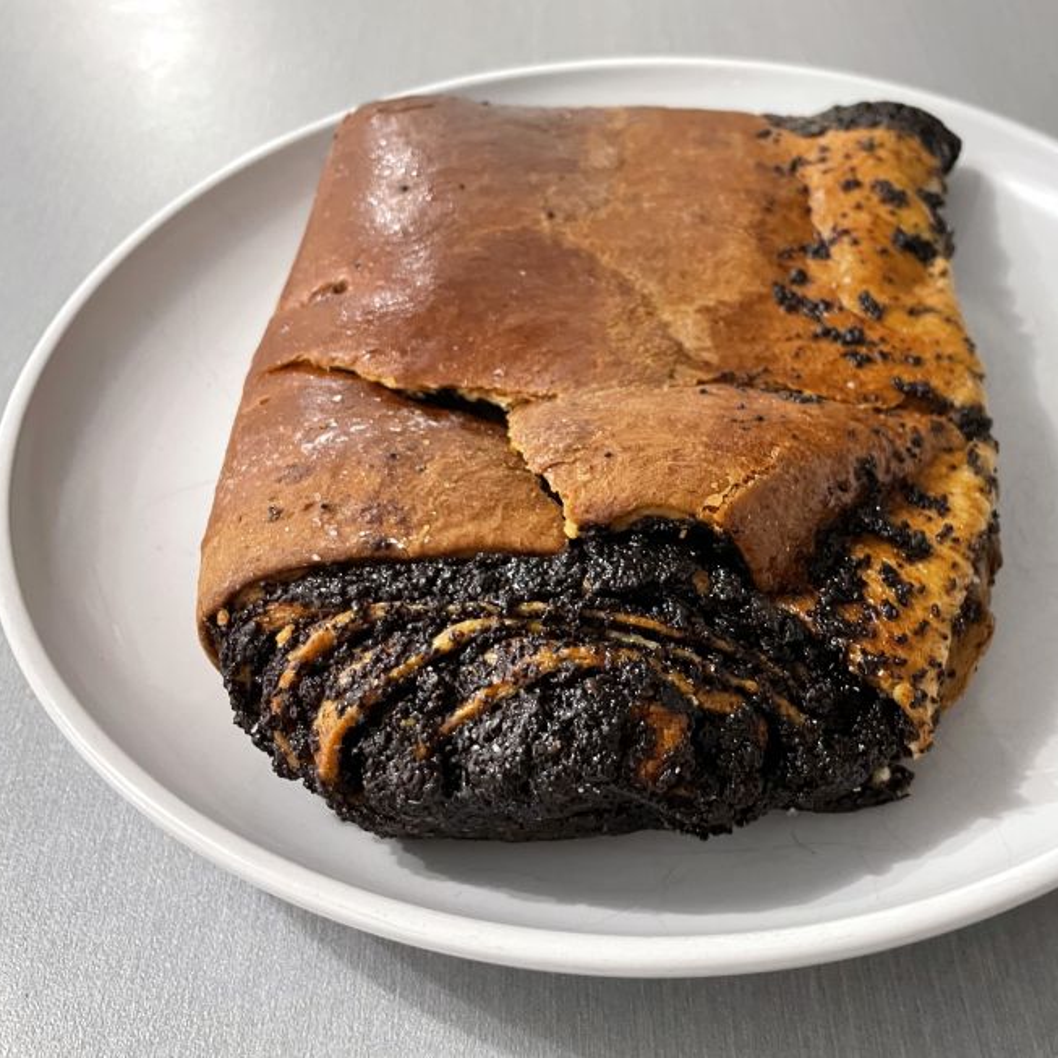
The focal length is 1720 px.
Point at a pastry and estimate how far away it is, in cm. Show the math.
Location: (606, 473)
Opposite edges: (237, 700), (950, 253)
Size in the image = √((950 − 237)² + (700 − 253)²) = 842 px
Real size ≈ 13.2 cm
Depth = focal length × real size ÷ size in the image = 1720 × 13.2 ÷ 842 = 27.0 cm
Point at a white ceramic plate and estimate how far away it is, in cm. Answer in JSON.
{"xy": [1018, 760], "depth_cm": 27.5}
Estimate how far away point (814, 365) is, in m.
0.293
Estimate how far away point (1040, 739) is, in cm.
27.8
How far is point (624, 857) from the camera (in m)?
0.266
